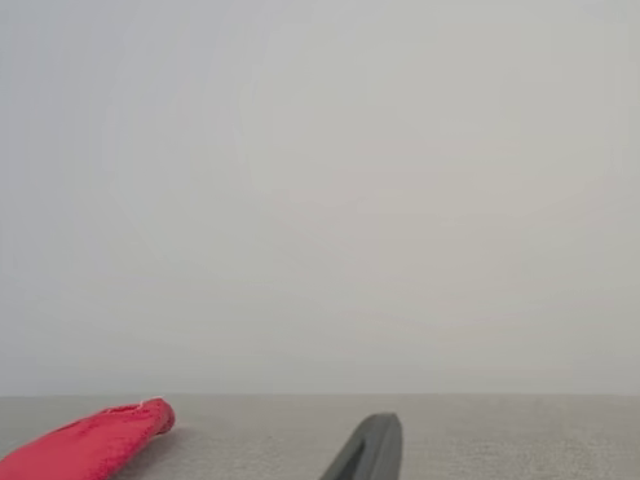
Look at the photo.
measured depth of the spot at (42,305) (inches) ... 33.2
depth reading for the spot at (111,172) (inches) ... 30.1
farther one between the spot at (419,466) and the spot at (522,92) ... spot at (522,92)
